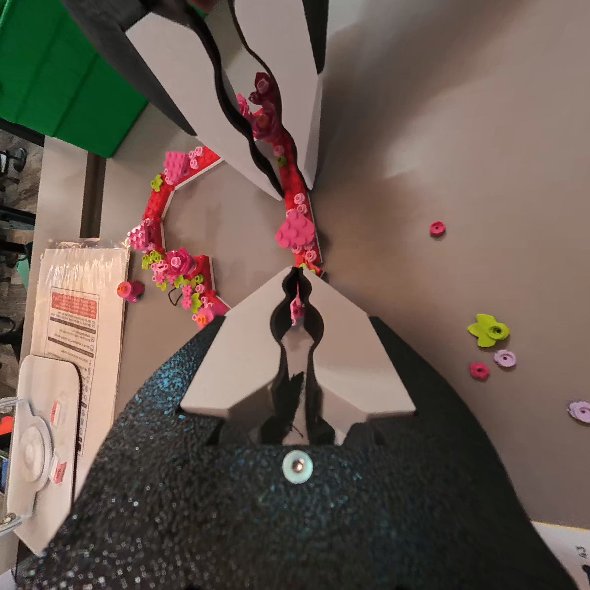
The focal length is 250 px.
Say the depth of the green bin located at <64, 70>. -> 0.213 meters
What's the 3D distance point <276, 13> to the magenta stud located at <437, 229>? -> 0.116 meters
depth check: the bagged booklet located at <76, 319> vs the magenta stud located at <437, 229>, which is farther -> The bagged booklet
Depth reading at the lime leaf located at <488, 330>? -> 0.116 meters
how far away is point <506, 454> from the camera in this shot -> 0.115 meters
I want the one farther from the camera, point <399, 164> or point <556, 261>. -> Point <399, 164>
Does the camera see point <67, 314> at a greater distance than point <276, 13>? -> Yes
